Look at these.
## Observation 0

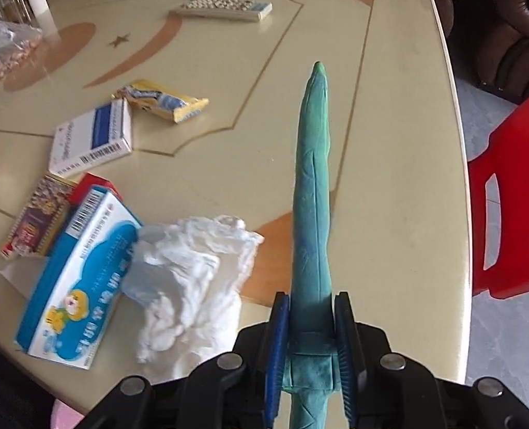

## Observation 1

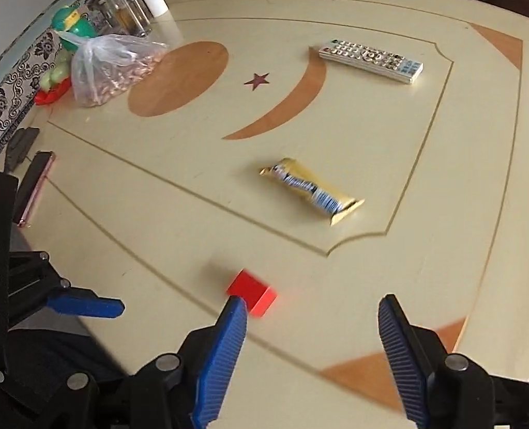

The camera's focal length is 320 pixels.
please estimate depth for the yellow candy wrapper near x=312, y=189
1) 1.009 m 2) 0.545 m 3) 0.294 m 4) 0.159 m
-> 3) 0.294 m
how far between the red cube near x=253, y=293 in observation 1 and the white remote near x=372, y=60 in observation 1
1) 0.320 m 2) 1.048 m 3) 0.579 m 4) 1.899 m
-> 1) 0.320 m
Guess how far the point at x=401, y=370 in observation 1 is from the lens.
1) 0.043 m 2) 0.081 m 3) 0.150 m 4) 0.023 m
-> 2) 0.081 m
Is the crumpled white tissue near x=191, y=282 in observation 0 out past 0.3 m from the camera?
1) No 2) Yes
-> 1) No
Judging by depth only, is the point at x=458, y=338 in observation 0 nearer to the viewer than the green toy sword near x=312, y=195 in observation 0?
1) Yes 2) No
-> 2) No
